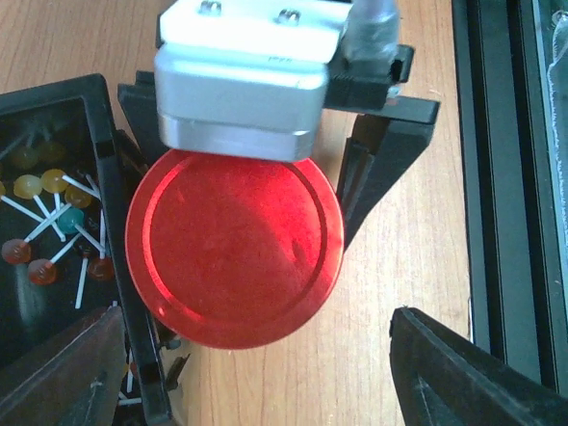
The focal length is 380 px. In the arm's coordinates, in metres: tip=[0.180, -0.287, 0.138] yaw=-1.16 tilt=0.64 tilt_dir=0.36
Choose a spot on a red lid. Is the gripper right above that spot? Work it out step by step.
Red lid: pixel (235, 238)
Where the gripper would land: (257, 328)
Error right in the image ~ -0.007 m
Error up in the image ~ 0.025 m
Image right, in the arm's axes = (cos(yaw), sin(yaw)) = (cos(-1.16), sin(-1.16)) = (0.399, -0.917)
Image up, in the arm's axes = (-sin(yaw), cos(yaw)) = (0.917, 0.399)
Move = error right * image right + error up * image up = -0.007 * (0.399, -0.917) + 0.025 * (0.917, 0.399) = (0.020, 0.016) m
New position = tip + move = (0.180, -0.287) + (0.020, 0.016) = (0.200, -0.271) m
Length of the move = sqrt(0.020**2 + 0.016**2) = 0.026 m
Lined up (within 0.02 m)? 0.026 >= 0.02, so no
